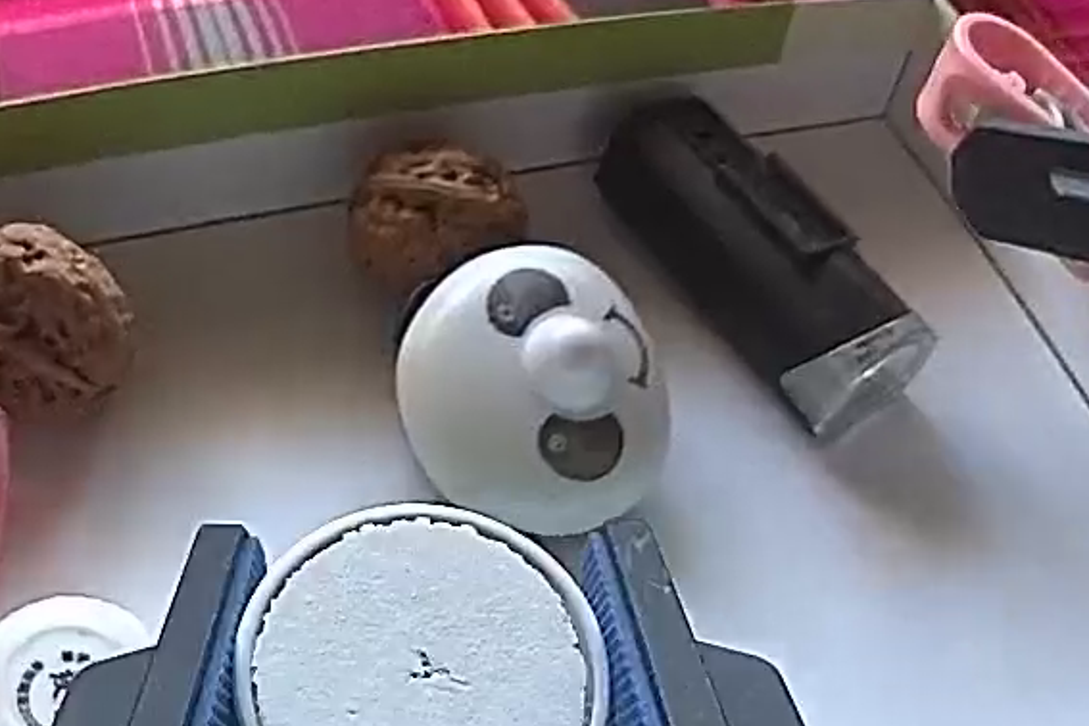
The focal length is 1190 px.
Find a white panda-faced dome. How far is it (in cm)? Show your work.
Pixel: (532, 392)
Edge pixels: (490, 253), (571, 537)
Span in pixels = √((571 − 490)² + (537 − 253)²) = 295 px
True span ≈ 4.5 cm
Distance from the camera = focal length × true span / span in pixels = 1190 × 4.5 / 295 = 18.2 cm
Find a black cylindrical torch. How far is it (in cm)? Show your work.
Pixel: (755, 267)
Edge pixels: (698, 311), (821, 197)
Span in pixels = √((821 − 698)² + (311 − 197)²) = 168 px
True span ≈ 2.9 cm
Distance from the camera = focal length × true span / span in pixels = 1190 × 2.9 / 168 = 20.5 cm
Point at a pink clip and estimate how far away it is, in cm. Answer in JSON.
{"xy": [995, 75], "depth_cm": 17.0}
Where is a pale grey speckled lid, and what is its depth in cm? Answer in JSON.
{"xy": [419, 688], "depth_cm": 9.9}
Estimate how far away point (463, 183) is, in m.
0.194
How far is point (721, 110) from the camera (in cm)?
23.1
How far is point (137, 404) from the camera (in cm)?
18.6
